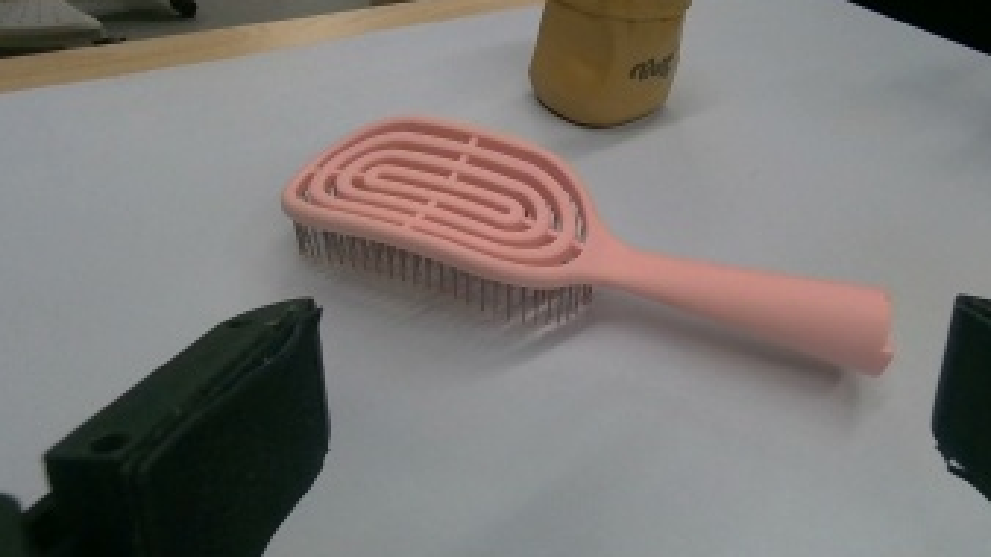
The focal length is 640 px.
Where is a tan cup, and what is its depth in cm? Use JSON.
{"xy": [602, 65], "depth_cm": 32.9}
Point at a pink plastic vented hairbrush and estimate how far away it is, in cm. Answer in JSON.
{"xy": [435, 200], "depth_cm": 22.5}
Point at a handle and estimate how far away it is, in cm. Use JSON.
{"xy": [819, 318], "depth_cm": 21.1}
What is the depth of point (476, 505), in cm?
17.6
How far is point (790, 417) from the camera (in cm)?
21.5
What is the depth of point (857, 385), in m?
0.230
